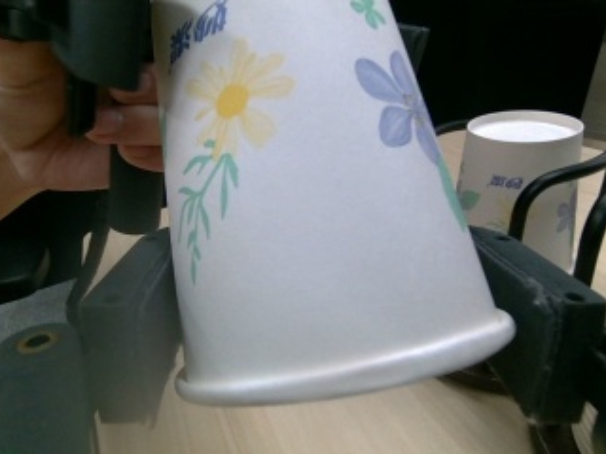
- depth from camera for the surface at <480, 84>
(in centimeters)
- 88.5 cm
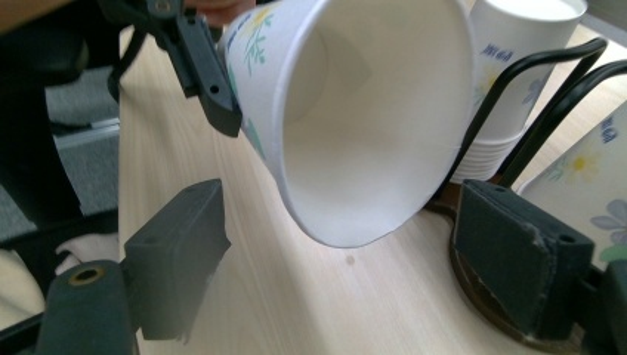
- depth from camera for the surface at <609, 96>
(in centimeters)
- 34.0 cm
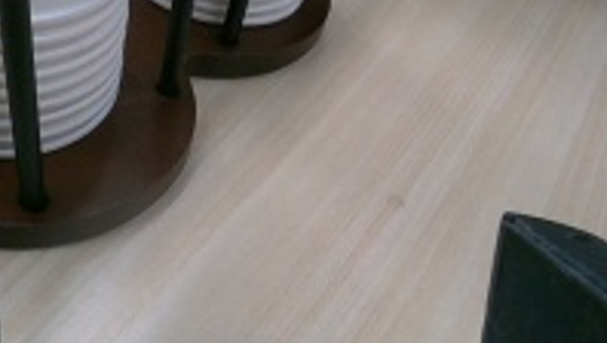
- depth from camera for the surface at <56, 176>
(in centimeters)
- 18.0 cm
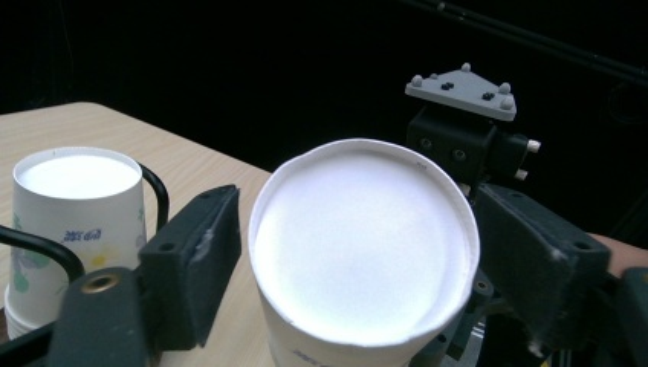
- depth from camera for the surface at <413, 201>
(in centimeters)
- 7.8 cm
